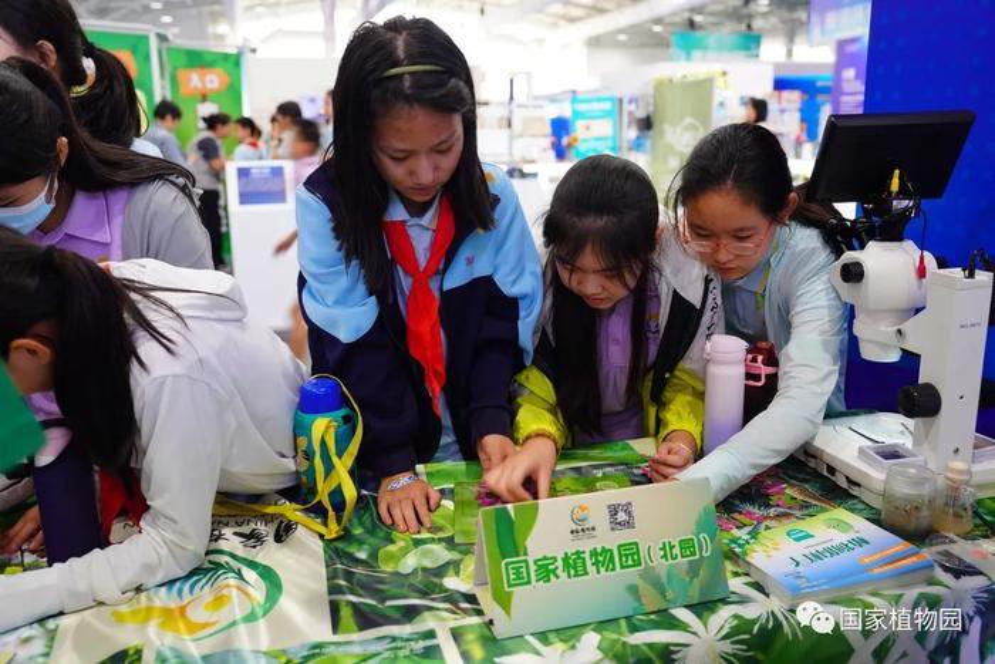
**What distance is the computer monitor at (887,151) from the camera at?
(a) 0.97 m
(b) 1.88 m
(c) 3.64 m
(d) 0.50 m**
b

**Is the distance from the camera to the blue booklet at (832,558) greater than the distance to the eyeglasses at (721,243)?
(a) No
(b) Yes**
a

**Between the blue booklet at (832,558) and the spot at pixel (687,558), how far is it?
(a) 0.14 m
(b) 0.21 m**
b

